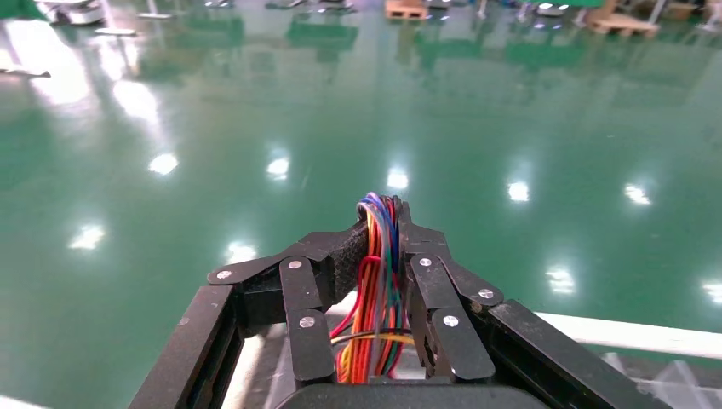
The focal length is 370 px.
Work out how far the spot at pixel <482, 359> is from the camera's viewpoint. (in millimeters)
Looks like 77 mm.
